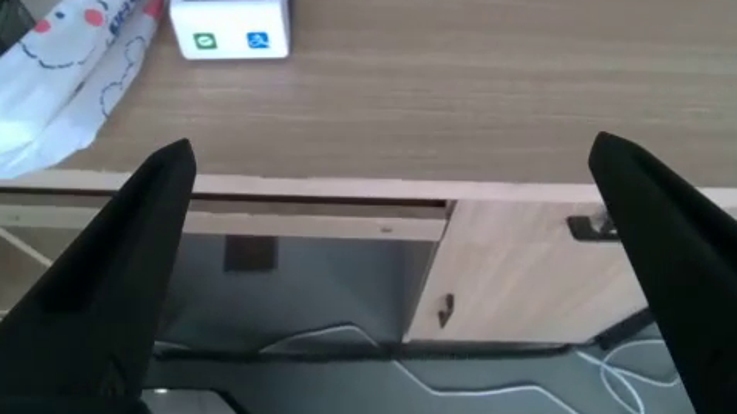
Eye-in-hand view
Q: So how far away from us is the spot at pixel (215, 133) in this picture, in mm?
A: 408 mm
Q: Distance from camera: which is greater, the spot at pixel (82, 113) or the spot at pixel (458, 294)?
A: the spot at pixel (458, 294)
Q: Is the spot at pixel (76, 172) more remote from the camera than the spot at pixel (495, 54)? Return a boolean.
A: false
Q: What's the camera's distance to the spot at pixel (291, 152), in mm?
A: 402 mm
